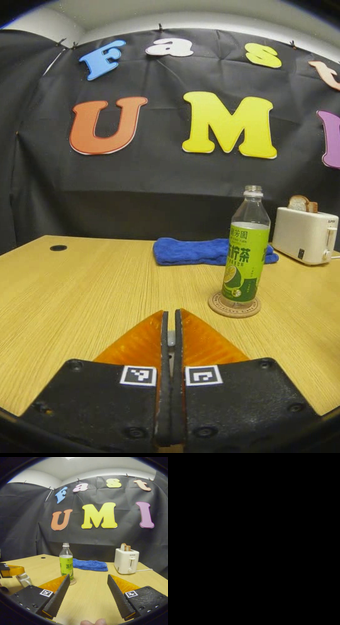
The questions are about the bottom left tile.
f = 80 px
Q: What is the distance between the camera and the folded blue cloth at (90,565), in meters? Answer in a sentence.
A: The folded blue cloth at (90,565) is at a depth of 0.525 m.
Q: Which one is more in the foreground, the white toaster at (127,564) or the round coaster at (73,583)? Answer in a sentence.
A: In the comparison between the white toaster at (127,564) and the round coaster at (73,583), the closer to the camera is the round coaster.
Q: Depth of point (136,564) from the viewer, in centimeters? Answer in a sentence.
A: Point (136,564) sits 34.1 cm from the camera.
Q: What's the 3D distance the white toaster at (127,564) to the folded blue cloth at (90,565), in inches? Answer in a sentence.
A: The real-world distance between the white toaster at (127,564) and the folded blue cloth at (90,565) is approximately 10.4 in.
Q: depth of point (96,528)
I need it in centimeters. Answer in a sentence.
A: Point (96,528) is at a depth of 69.2 cm.
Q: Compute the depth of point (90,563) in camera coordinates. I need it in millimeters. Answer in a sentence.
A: The camera sees point (90,563) at a depth of 564 mm.
